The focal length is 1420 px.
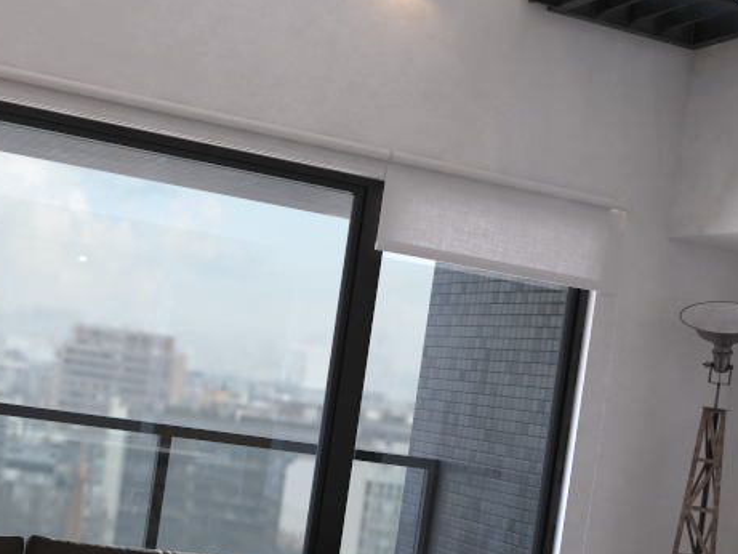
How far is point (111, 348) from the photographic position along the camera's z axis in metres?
4.85

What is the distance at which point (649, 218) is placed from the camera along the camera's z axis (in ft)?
18.6

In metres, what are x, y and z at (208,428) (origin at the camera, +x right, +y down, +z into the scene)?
(-0.57, 0.54, 4.99)

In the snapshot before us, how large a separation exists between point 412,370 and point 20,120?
5.56 feet

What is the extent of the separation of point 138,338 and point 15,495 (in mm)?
682

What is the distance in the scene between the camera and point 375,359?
5261 mm

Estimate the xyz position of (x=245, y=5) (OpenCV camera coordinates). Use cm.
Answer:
(-43, -94, 500)

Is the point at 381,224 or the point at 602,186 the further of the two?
the point at 602,186

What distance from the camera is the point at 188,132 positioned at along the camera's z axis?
16.0ft

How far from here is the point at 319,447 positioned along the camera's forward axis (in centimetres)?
515

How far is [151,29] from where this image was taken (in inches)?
191

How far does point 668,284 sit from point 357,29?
162cm

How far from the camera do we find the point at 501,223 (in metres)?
5.39

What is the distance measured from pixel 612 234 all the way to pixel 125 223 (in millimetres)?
1912

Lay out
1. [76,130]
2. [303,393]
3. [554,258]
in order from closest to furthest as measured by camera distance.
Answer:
[76,130]
[303,393]
[554,258]

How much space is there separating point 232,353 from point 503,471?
47.1 inches

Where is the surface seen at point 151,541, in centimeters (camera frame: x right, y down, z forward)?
(-76, 93, 489)

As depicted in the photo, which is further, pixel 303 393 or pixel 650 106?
pixel 650 106

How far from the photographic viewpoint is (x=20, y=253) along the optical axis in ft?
15.5

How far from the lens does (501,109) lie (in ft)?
17.8

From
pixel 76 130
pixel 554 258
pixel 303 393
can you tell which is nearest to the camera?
pixel 76 130

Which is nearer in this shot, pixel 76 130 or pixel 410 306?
pixel 76 130

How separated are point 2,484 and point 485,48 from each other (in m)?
2.37
